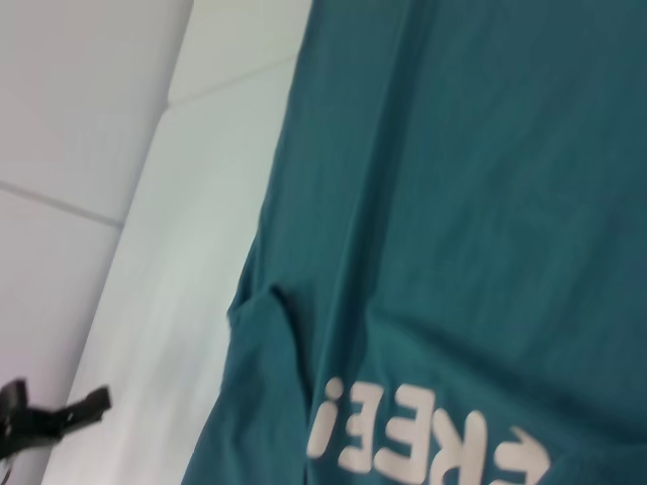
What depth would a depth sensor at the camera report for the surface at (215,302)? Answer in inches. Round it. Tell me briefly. About 24 inches from the camera.
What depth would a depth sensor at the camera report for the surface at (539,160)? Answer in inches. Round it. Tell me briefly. About 14 inches from the camera.
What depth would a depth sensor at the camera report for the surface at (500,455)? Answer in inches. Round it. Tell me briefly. About 12 inches from the camera.
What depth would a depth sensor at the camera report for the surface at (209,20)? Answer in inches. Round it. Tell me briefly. About 33 inches from the camera.
